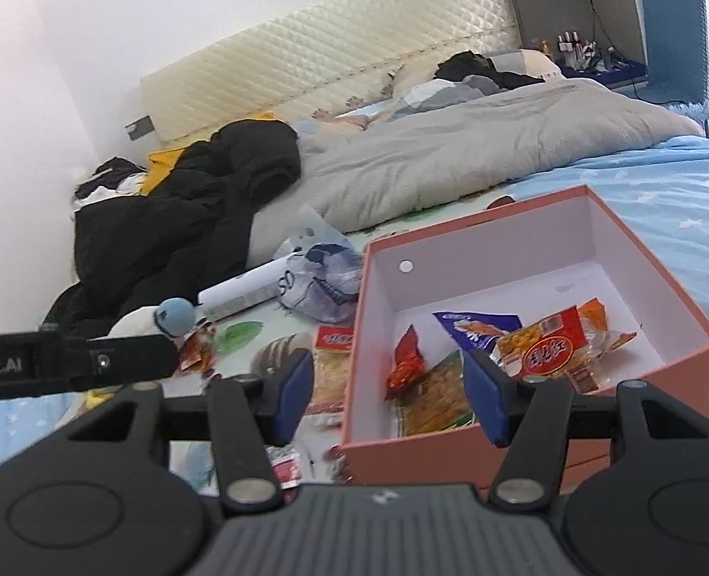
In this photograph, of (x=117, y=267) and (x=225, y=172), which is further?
(x=225, y=172)

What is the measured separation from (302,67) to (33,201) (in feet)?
4.509

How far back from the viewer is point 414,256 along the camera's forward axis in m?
0.611

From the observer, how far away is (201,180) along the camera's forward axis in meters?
1.015

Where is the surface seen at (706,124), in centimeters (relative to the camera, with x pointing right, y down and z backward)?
(128.3, -57.5, -123.1)

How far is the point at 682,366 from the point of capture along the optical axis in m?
0.265

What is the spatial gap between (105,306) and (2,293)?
945 mm

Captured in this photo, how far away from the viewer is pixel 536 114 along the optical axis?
947 mm

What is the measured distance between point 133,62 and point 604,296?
2.335 m

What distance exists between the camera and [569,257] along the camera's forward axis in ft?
1.925

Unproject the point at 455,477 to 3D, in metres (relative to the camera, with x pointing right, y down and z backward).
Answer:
(0.077, 0.150, -0.333)

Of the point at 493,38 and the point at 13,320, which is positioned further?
the point at 493,38

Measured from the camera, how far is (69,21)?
5.858ft

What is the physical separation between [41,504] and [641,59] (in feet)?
7.079

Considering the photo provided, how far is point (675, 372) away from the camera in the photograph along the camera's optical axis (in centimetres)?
26.8

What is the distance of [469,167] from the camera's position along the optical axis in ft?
2.814

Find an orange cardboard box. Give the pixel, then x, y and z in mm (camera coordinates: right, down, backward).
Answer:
[685,303], at (279, 19, -315)
